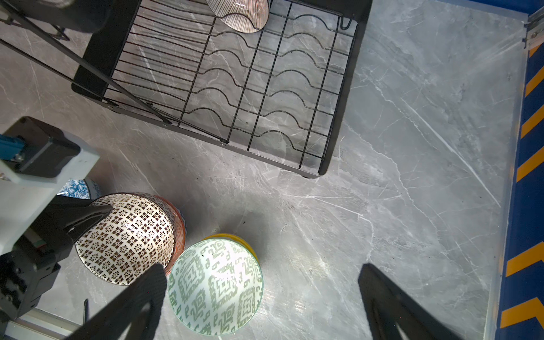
gripper aim correction toward the green-and-white geometric bowl at <216, 275> - 0.071 metres left / 0.181 metres down
the dish rack at <252, 92> lateral offset from the gripper axis - 0.020 metres left
required vertical gripper shift to the dish rack at <252, 92>, wrist frame - 0.040 metres up
